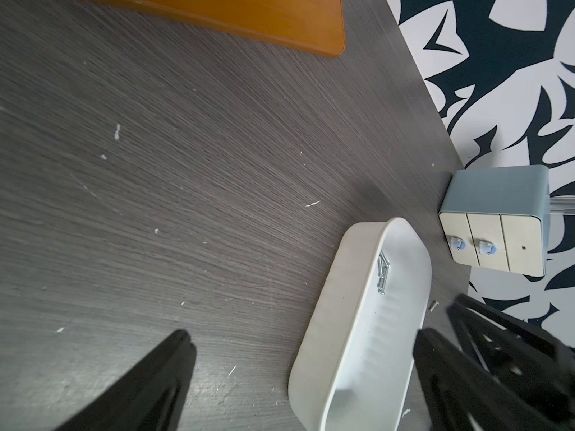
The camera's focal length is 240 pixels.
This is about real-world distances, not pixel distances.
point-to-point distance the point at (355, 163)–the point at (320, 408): 10.2 inches
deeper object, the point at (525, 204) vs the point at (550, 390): the point at (525, 204)
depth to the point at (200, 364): 8.1 inches
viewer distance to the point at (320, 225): 11.4 inches
